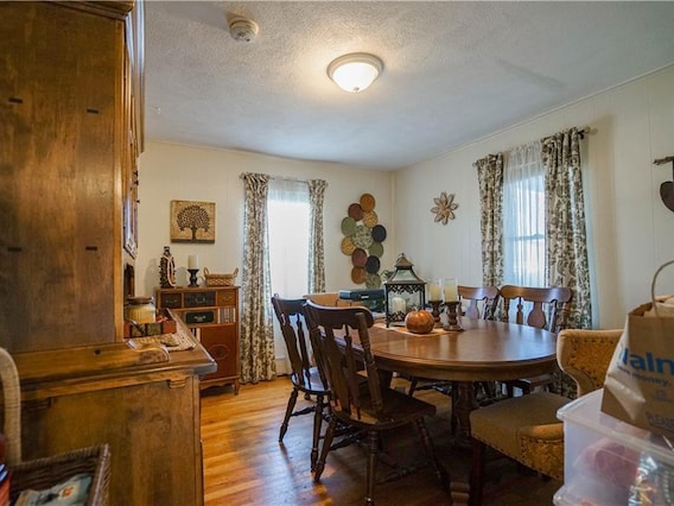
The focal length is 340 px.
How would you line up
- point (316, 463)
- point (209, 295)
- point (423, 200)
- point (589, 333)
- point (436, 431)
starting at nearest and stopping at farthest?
point (589, 333) → point (316, 463) → point (436, 431) → point (209, 295) → point (423, 200)

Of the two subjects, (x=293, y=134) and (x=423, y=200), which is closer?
(x=293, y=134)

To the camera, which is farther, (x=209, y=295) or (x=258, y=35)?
(x=209, y=295)

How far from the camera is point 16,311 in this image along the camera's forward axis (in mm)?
852

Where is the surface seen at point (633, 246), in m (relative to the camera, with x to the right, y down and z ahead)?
(2.03, -0.04, 2.47)

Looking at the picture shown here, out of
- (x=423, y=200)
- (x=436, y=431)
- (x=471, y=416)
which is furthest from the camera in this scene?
(x=423, y=200)

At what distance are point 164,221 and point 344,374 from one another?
2.64 meters

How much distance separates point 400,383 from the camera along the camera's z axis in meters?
3.51

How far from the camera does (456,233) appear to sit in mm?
3857

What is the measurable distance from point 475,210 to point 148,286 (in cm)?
338

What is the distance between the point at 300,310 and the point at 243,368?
1922 mm

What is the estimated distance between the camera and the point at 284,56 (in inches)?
79.4

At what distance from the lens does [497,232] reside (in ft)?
10.9

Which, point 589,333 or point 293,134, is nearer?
point 589,333

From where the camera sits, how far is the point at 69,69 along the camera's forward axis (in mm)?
928

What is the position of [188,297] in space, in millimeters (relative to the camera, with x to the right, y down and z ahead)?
(-1389, 414, 3146)

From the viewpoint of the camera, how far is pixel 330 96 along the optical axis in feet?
8.34

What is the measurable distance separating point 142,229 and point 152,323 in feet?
7.65

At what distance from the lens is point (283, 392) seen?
3327 millimetres

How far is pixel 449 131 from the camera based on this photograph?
3.32 m

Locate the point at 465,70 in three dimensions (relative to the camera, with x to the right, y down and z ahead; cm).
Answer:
(82, -117, 226)

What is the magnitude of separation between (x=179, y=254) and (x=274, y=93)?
1.95 metres

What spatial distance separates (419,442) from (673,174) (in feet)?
7.75
